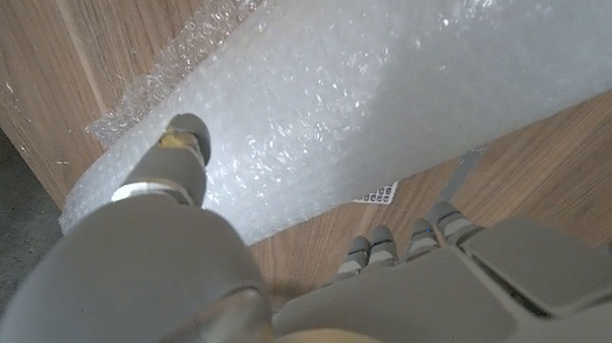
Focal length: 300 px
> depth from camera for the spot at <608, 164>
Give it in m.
The spot at <608, 164> sits about 0.290 metres away.
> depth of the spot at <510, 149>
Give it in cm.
29.0 centimetres, roughly.
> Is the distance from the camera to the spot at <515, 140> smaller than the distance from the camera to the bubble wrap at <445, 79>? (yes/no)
No
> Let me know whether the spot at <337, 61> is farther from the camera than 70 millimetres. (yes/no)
Yes
